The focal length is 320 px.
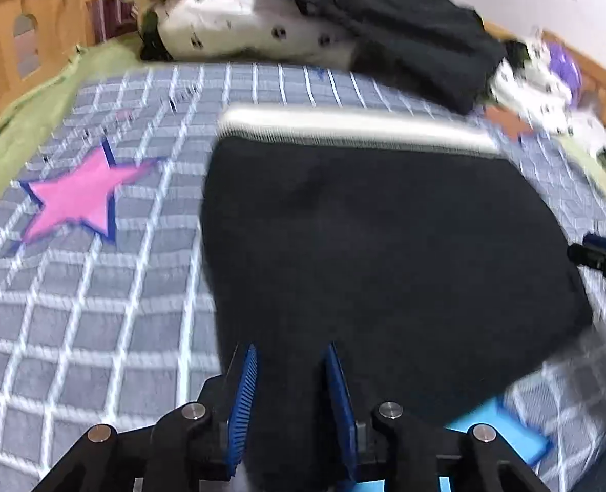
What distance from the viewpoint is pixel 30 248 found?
0.19m

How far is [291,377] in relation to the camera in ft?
0.45

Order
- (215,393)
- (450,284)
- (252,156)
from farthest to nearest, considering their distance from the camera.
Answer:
(252,156) → (450,284) → (215,393)

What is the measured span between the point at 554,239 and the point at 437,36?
1.470 ft

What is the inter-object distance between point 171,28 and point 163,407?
2.155 feet

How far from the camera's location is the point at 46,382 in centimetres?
12.7

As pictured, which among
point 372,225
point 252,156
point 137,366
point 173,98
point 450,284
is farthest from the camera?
point 173,98

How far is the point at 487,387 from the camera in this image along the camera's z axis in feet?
0.49

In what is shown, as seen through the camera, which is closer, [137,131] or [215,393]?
[215,393]

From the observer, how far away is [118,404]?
0.427ft

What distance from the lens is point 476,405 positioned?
0.483 ft

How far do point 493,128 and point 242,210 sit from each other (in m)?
0.56

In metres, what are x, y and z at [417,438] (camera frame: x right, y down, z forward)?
(0.028, 0.045, 0.062)

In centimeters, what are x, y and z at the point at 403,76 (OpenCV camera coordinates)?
(19.1, -32.4, 51.3)

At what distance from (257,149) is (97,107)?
0.34m

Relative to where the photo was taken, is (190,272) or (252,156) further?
(252,156)

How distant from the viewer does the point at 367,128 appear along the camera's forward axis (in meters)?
0.26

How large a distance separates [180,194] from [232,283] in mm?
123

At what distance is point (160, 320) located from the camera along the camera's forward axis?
17.1cm

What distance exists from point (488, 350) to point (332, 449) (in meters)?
0.11

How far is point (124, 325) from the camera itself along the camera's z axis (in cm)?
16.6

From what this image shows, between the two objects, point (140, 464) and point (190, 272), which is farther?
point (190, 272)

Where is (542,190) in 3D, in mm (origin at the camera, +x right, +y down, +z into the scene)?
(377, -96, 387)
